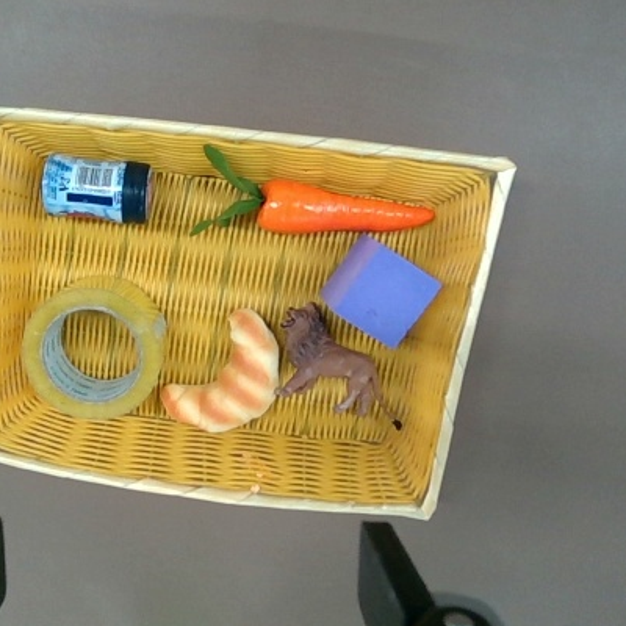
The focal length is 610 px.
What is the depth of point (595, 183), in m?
0.487
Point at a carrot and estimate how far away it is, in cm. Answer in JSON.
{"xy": [291, 207], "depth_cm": 46.5}
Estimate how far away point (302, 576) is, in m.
0.580
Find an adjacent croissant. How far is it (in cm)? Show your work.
Pixel: (240, 398)
Edges: (191, 423), (273, 335)
Apparent size = sqrt((273 - 191)^2 + (423 - 335)^2) = 120 px
Actual size ≈ 10.2 cm
Distance = focal length * actual size / apparent size = 610 * 10.2 / 120 = 51.9 cm
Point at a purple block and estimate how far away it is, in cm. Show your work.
Pixel: (377, 290)
Edges: (340, 265), (418, 317)
Apparent size = sqrt((418 - 340)^2 + (317 - 265)^2) = 94 px
Actual size ≈ 7.3 cm
Distance = focal length * actual size / apparent size = 610 * 7.3 / 94 = 47.4 cm
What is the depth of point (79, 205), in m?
0.455
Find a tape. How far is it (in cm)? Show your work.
Pixel: (72, 392)
Edges: (22, 348), (163, 348)
Apparent size = 163 - 22 = 141 px
Actual size ≈ 11.2 cm
Distance = focal length * actual size / apparent size = 610 * 11.2 / 141 = 48.5 cm
